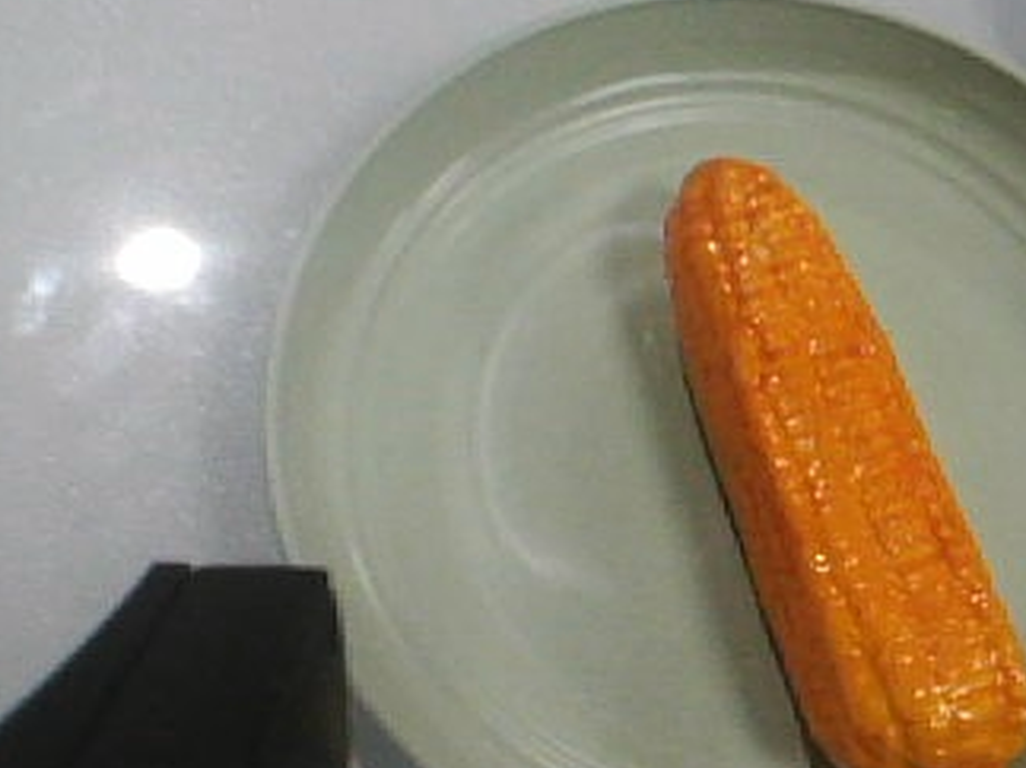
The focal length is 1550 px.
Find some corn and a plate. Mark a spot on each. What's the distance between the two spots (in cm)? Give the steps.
Corn: pixel (894, 629), depth ≈ 27.3 cm
Plate: pixel (490, 468), depth ≈ 31.3 cm
Gap across the image ≈ 8.1 cm
Depth gap = 31.3 - 27.3 = 4.0 cm
Distance = √(gap across the image² + depth gap²) = √(8.1² + 4.0²) = 9.0 cm
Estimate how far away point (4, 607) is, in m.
0.298
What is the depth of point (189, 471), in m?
0.313
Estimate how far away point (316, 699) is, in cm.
10.3
